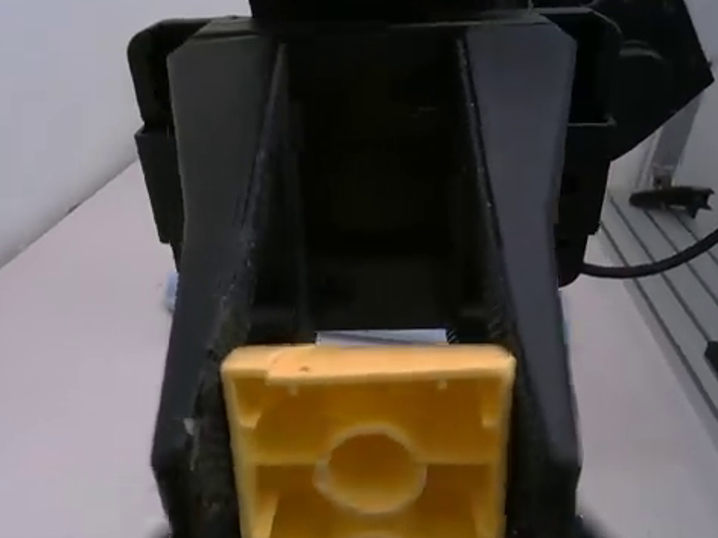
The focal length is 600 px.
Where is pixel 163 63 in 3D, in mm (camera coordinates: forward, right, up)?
(127, -41, 44)

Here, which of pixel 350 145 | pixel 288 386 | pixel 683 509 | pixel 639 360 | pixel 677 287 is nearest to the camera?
pixel 288 386

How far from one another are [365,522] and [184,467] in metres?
0.022

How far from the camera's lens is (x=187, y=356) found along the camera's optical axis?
0.070 meters

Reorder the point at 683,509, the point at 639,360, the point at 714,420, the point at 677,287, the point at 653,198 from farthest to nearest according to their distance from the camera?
1. the point at 653,198
2. the point at 677,287
3. the point at 639,360
4. the point at 714,420
5. the point at 683,509

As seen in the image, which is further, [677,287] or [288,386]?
[677,287]

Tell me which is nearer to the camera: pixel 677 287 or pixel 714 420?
pixel 714 420

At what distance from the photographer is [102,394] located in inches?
18.29

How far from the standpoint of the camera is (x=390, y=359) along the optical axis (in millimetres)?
65

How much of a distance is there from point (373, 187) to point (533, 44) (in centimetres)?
4.2

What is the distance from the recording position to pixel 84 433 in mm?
428

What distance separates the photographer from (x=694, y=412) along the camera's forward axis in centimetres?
50.5

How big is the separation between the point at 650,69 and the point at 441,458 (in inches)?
7.39

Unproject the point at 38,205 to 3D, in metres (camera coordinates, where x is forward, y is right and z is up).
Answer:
(0.689, -0.367, 0.072)

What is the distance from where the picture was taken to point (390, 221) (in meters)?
0.131

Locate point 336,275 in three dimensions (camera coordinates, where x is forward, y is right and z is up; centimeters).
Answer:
(13.7, -0.5, -0.2)

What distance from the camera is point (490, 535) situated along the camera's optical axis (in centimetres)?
6.8

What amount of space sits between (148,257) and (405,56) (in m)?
0.592

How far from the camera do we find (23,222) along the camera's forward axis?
667mm

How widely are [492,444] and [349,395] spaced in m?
0.017

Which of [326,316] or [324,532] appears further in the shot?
[326,316]

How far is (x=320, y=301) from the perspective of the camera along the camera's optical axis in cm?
13.9

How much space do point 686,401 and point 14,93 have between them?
72.3 cm
